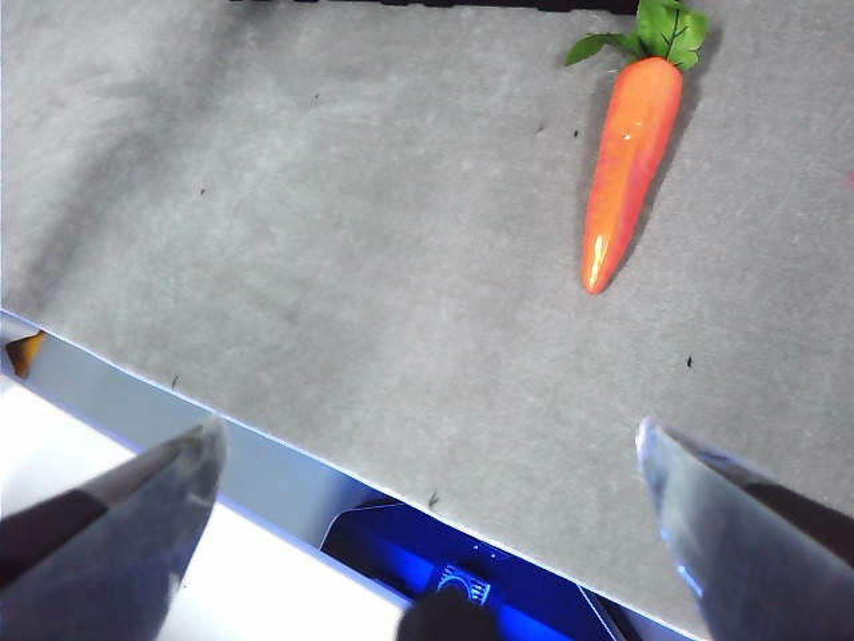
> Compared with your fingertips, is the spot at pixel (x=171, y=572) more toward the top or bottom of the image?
bottom
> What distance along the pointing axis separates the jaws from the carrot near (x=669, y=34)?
roughly 28.1 cm
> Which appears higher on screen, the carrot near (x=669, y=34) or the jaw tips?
the carrot near (x=669, y=34)
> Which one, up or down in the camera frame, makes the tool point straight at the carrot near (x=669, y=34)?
up
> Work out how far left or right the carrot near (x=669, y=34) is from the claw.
right by 13.8 cm
